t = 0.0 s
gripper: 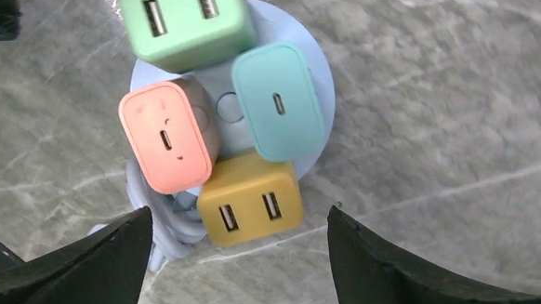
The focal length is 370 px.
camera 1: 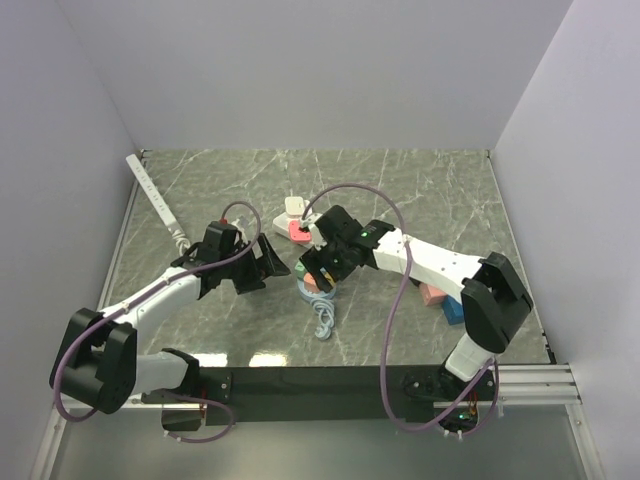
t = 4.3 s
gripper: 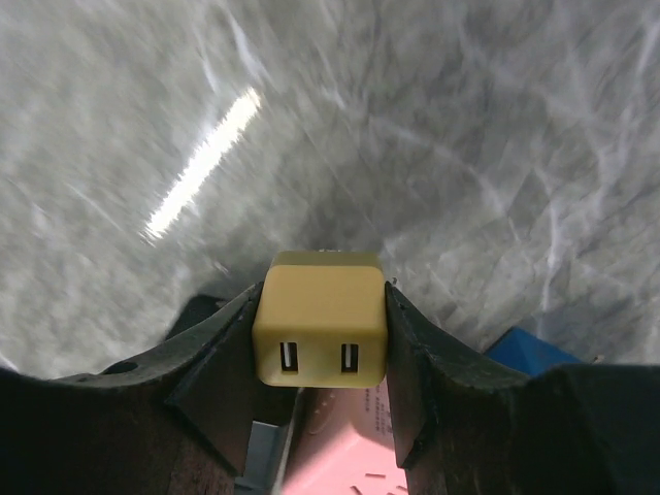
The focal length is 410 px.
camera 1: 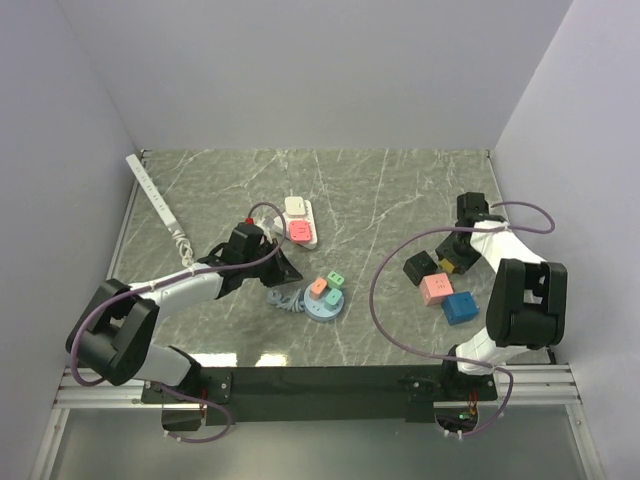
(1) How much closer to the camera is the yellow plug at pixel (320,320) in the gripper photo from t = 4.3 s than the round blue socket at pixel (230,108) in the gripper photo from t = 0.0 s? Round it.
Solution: 6 centimetres
